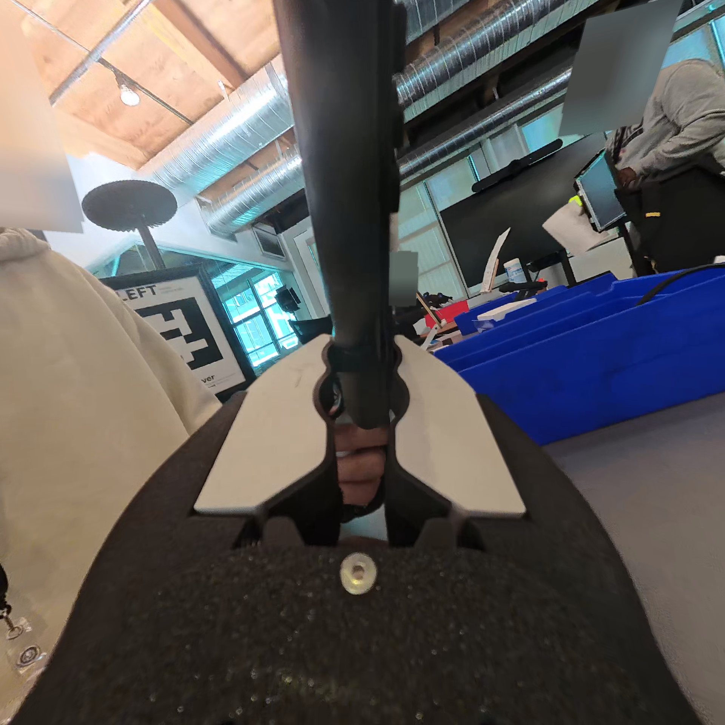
line length the person at <687, 118> to the grey table at <647, 490> - 168 centimeters.
the person at <687, 118> depth (from camera) - 112 centimeters.
distance camera to the grey table at <647, 490> - 21 centimeters.
the spot at pixel <261, 406> distance from viewpoint - 9 centimeters.
front-most of the spot at pixel <512, 250>, the spot at pixel <155, 84> - The spot at pixel <155, 84>.
the spot at pixel <717, 395> to the spot at pixel <155, 84> straight line - 386 centimeters.
distance between the spot at pixel <536, 367> and the spot at pixel <261, 406> - 27 centimeters.
far object the spot at pixel <536, 367> vs the spot at pixel <426, 20> - The spot at pixel <426, 20>.
